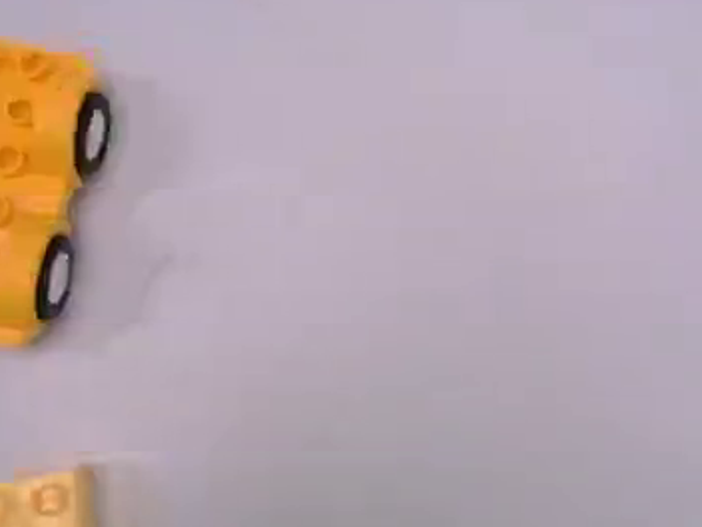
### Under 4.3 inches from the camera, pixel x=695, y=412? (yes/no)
No

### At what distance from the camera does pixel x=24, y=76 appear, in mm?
240 millimetres

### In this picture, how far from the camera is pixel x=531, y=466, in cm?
25.5 centimetres

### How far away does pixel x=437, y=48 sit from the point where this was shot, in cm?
28.2 centimetres

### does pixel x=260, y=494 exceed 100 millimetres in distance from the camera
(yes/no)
Yes

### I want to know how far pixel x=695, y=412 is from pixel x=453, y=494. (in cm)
8.7 centimetres

